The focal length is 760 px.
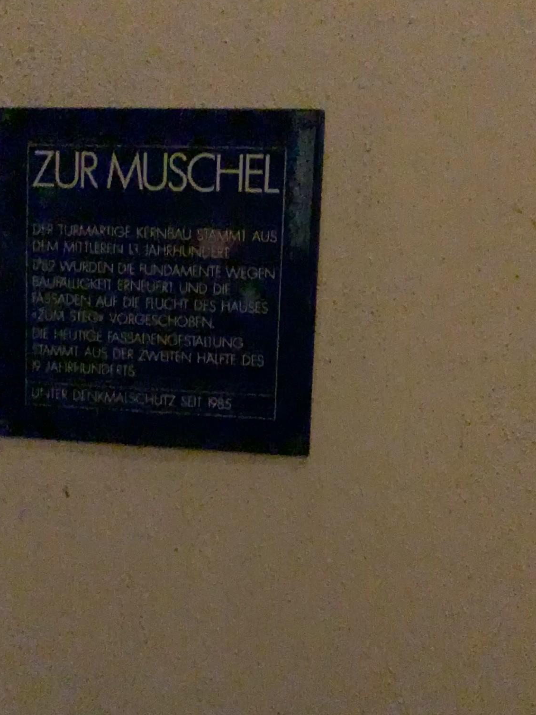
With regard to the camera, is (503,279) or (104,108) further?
(104,108)

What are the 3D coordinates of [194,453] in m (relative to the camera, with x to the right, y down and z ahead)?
(-0.06, 0.08, 0.64)

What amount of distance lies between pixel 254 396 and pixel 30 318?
206 millimetres

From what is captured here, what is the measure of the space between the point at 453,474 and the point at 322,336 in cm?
15

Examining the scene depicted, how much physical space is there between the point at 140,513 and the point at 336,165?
1.10 ft

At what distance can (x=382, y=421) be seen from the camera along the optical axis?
62 centimetres

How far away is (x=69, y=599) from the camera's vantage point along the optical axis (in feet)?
2.20

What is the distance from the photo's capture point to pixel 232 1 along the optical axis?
0.62 m

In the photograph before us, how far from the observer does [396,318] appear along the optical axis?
61 cm

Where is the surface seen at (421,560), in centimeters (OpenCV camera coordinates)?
(13, 17, 61)

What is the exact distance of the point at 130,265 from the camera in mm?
643

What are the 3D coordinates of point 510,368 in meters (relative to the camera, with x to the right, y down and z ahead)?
(0.19, 0.01, 0.59)

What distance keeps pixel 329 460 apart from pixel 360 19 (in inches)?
13.8

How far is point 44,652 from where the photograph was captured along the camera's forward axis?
0.68 meters

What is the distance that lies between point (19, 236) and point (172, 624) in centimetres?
36

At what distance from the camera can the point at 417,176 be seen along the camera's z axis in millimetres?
600

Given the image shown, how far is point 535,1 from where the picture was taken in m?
0.58

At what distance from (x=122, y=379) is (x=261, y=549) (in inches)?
7.3

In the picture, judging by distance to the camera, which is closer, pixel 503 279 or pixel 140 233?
pixel 503 279

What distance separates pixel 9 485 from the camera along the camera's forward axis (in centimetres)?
68
